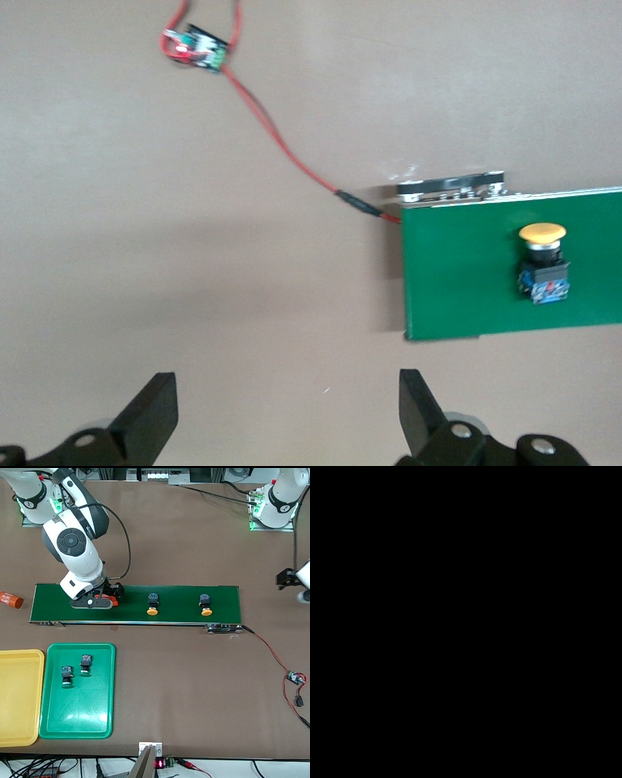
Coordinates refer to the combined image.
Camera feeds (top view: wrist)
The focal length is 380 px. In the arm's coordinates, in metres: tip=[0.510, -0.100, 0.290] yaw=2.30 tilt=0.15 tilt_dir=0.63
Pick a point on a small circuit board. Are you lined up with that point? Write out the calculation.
Small circuit board: at (197, 49)
Where the gripper would land: (309, 230)
Gap right in the image ≈ -0.115 m
Gap up in the image ≈ 0.206 m
Image right, in the arm's axes = (cos(yaw), sin(yaw)) = (cos(2.30), sin(2.30)) = (-0.666, 0.746)
Image up, in the arm's axes = (-sin(yaw), cos(yaw)) = (-0.746, -0.666)
Move = gap right · image right + gap up · image up = -0.115 · (-0.666, 0.746) + 0.206 · (-0.746, -0.666) = (-0.077, -0.223) m
Goal = tip + move = (0.510, -0.100) + (-0.077, -0.223) = (0.433, -0.323) m
Length of the move = √((-0.077)² + (-0.223)²) = 0.236 m
Lined up (within 0.02 m)? 0.236 ≥ 0.02, so no
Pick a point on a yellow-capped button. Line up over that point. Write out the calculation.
Yellow-capped button: at (542, 261)
Where the gripper would land: (309, 230)
Gap right in the image ≈ 0.238 m
Gap up in the image ≈ -0.018 m
Image right, in the arm's axes = (cos(yaw), sin(yaw)) = (cos(2.30), sin(2.30)) = (-0.666, 0.746)
Image up, in the arm's axes = (-sin(yaw), cos(yaw)) = (-0.746, -0.666)
Move = gap right · image right + gap up · image up = 0.238 · (-0.666, 0.746) + (-0.018) · (-0.746, -0.666) = (-0.145, 0.190) m
Goal = tip + move = (0.510, -0.100) + (-0.145, 0.190) = (0.365, 0.090) m
Length of the move = √((-0.145)² + 0.190²) = 0.239 m
Lined up to begin with (within 0.02 m)? 0.239 ≥ 0.02, so no
